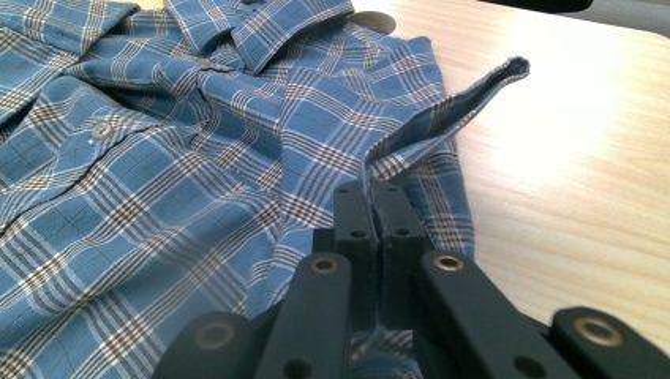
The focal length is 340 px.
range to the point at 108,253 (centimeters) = 16.5
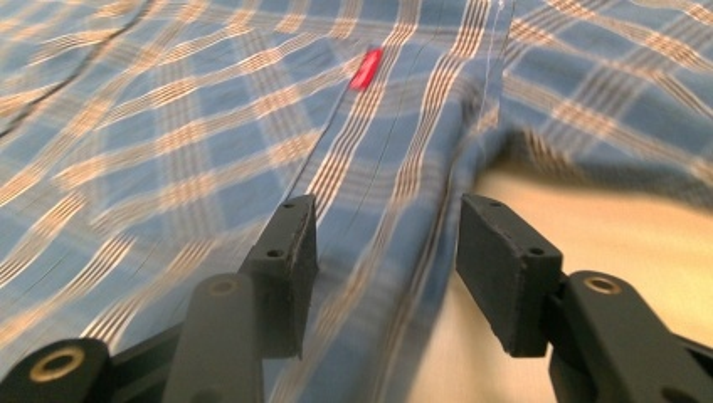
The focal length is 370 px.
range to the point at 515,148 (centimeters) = 15.1
